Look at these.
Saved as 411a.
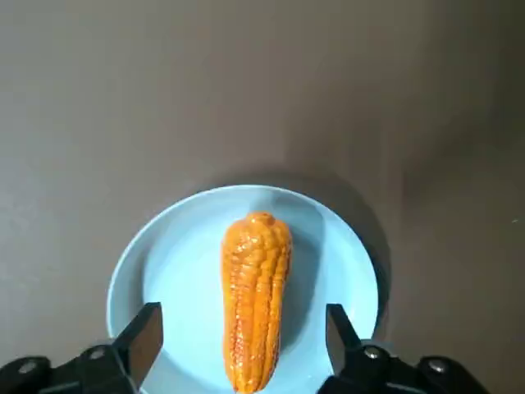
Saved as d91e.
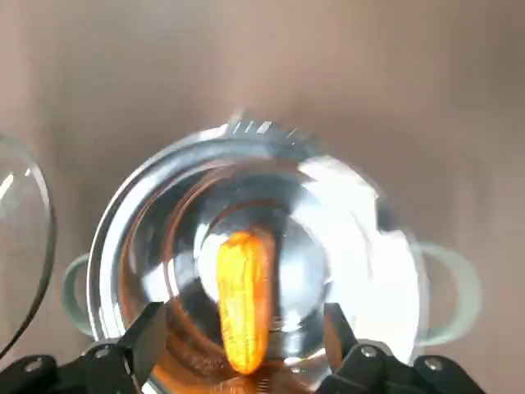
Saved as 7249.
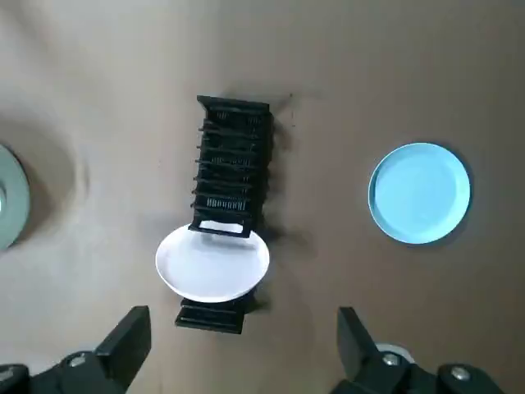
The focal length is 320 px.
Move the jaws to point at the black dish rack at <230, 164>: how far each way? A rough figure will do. Move 5 cm to the left and 7 cm up.
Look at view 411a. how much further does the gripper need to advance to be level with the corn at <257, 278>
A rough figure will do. About 3 cm, forward only.
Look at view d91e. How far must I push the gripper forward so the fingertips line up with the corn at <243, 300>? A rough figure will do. Approx. 11 cm.
